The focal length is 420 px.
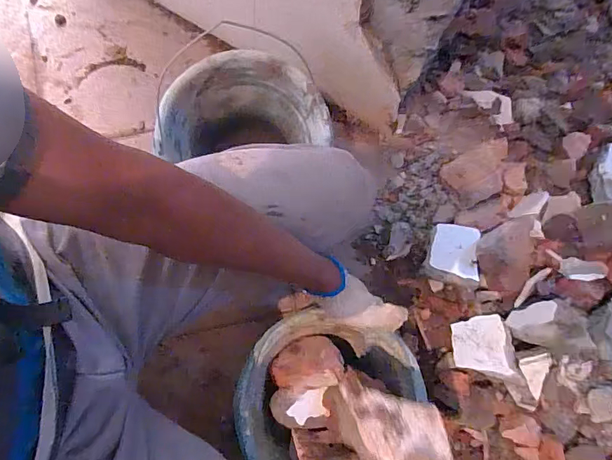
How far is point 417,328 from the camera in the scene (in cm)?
74.9

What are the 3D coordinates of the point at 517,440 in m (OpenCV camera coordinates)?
(0.302, 0.305, 0.617)

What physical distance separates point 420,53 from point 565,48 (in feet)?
1.367

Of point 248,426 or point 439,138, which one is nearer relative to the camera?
point 248,426

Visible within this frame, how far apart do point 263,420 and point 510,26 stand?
87.0 centimetres

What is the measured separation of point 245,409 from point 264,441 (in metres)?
0.069

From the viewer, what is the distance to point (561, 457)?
1.844ft

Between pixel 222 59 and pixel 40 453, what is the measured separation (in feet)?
1.901

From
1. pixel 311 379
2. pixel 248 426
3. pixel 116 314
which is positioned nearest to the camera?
pixel 116 314

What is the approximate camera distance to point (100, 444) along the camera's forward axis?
15.41 inches

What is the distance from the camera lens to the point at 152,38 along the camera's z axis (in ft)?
2.805

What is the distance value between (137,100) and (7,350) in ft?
1.998

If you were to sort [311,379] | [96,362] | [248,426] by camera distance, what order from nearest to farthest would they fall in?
[96,362]
[248,426]
[311,379]

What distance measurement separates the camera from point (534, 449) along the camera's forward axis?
0.602 metres

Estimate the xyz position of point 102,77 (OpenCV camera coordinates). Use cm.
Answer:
(-40.5, -30.1, 82.6)

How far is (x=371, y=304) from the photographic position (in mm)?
539

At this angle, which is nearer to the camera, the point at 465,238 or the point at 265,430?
the point at 265,430

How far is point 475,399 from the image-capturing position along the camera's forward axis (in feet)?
2.113

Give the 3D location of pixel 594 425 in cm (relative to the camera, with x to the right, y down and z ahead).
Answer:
(39.9, 27.5, 60.7)

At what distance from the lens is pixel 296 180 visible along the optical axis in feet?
1.595

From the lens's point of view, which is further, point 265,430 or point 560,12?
point 560,12

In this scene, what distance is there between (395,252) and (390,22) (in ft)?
1.205

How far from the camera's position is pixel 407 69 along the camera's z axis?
0.711 meters
